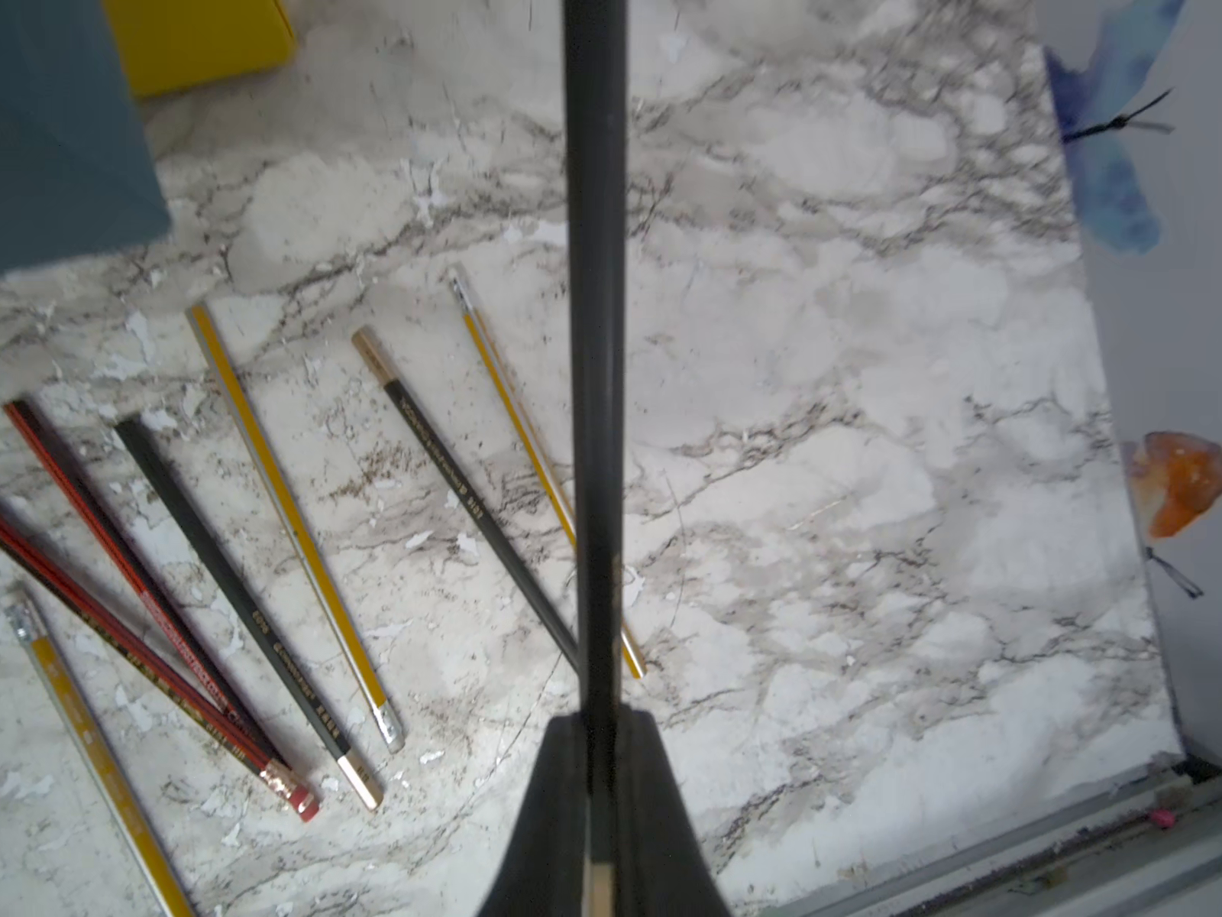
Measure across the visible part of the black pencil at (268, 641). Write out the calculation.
True size: about 17.6 cm
Edges: (123, 421), (377, 806)
Size in pixels = sqrt((377 - 123)^2 + (806 - 421)^2) = 461 px
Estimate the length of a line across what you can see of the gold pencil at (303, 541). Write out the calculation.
True size: about 18.9 cm
Edges: (193, 306), (400, 749)
Size in pixels = sqrt((400 - 193)^2 + (749 - 306)^2) = 489 px
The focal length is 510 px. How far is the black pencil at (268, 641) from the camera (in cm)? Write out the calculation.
Distance = focal length * true size / size in pixels = 510 * 17.6 / 461 = 19.5 cm
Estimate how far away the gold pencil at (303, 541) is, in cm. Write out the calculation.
Distance = focal length * true size / size in pixels = 510 * 18.9 / 489 = 19.7 cm
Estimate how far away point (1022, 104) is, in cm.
27.9
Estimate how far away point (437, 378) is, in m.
0.226
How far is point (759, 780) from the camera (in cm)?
24.2
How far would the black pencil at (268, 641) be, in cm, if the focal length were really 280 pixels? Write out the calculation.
Distance = focal length * true size / size in pixels = 280 * 17.6 / 461 = 10.7 cm
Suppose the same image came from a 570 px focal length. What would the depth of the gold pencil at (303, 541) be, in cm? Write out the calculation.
Distance = focal length * true size / size in pixels = 570 * 18.9 / 489 = 22.0 cm
